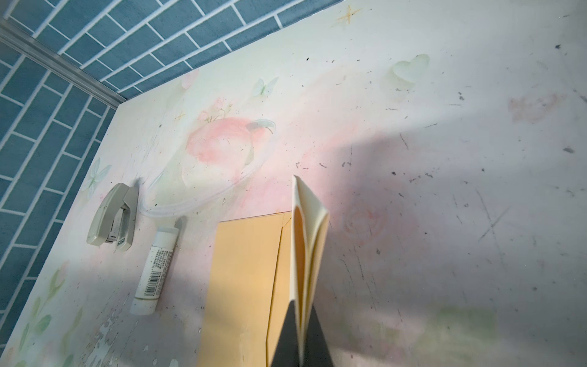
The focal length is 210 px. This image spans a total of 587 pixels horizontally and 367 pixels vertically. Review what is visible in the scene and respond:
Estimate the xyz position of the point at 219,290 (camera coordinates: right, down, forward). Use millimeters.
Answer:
(-86, 99, 224)

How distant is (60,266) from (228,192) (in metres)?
0.437

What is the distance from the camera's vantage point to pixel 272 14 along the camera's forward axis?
36.5cm

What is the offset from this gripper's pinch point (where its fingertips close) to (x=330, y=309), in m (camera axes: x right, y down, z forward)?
(0.027, 0.039, 0.076)

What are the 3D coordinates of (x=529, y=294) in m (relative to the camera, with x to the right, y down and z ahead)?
(0.141, 0.058, 0.125)

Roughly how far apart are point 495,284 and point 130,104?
2.491ft

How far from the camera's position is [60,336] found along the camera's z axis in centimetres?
33.1

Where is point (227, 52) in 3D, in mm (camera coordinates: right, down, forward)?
(-154, -281, 444)

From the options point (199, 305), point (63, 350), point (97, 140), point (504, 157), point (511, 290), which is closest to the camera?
point (511, 290)

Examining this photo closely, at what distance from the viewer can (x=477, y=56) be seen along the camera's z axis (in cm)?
18.8

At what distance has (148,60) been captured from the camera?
0.489 metres

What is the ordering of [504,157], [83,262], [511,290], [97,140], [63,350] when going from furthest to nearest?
[97,140]
[83,262]
[63,350]
[504,157]
[511,290]

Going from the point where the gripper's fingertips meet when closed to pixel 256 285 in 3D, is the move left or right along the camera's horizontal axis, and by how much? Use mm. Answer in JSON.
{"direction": "left", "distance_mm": 41}

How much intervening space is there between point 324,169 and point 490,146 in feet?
0.441

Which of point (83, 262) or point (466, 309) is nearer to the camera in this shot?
point (466, 309)

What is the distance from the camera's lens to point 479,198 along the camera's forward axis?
0.498ft

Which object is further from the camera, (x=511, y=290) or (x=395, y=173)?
(x=395, y=173)

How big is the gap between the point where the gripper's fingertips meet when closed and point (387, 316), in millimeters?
94

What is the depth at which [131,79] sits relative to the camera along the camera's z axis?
55.2 cm

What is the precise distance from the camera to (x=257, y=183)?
0.253 metres

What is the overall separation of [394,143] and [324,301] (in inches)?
5.76

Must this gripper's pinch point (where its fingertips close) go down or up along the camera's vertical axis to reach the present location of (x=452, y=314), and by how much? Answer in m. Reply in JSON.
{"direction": "down", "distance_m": 0.025}

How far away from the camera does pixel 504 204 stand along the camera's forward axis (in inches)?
5.69

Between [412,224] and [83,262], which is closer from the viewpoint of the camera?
[412,224]

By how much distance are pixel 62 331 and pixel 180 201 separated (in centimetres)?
28.6

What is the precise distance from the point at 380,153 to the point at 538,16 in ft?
0.546

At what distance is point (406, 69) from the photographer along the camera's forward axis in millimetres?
215
